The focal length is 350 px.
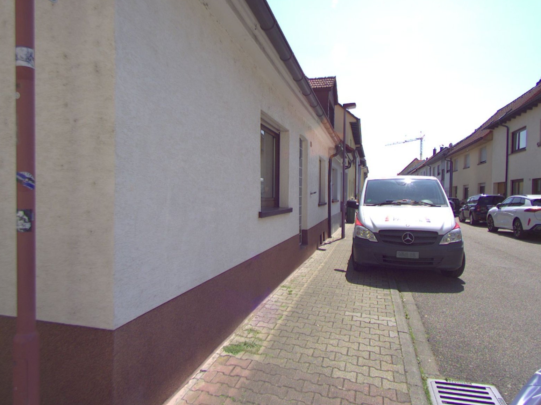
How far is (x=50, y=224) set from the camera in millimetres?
2093

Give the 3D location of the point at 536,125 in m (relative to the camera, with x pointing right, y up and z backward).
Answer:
(14.12, 3.96, -18.49)

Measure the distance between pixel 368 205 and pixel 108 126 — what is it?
18.2 feet

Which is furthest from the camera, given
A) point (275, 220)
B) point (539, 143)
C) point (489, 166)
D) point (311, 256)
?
point (489, 166)

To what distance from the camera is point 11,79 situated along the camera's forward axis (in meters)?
2.16

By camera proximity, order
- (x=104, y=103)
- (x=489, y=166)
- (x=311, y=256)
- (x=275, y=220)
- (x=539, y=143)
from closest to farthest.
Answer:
1. (x=104, y=103)
2. (x=275, y=220)
3. (x=311, y=256)
4. (x=539, y=143)
5. (x=489, y=166)

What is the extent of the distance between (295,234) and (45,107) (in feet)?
16.5

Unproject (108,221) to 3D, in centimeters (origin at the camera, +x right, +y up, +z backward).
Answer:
(-94, -11, -200)

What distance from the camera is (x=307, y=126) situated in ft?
25.0

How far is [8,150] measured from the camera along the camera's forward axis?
7.15ft

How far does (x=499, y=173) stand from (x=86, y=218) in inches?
1083

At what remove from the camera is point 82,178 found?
2.04 m

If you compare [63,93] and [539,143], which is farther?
[539,143]

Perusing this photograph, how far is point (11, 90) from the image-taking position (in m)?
2.16

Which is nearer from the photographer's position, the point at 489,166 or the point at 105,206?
the point at 105,206

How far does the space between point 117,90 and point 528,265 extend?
324 inches

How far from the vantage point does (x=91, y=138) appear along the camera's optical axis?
2.02m

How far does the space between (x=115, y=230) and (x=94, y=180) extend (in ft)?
1.04

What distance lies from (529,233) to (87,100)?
576 inches

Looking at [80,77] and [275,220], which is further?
[275,220]

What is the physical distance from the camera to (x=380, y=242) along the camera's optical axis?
19.6 ft

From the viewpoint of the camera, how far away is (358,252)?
6261 mm

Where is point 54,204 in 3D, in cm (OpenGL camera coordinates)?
(-131, -1, -209)
